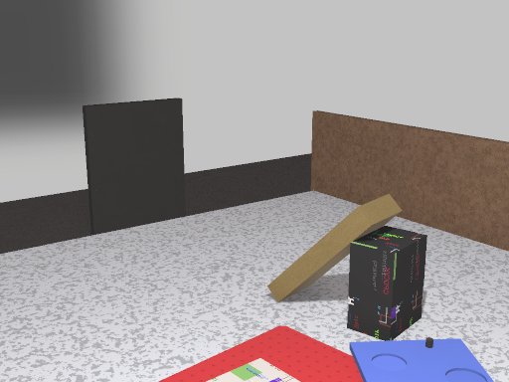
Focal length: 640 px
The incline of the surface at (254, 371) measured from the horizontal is 0 deg.
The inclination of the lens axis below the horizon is 15 deg.
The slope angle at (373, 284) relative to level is 90 deg.
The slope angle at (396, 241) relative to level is 0 deg.
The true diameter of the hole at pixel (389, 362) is 1.9 inches.
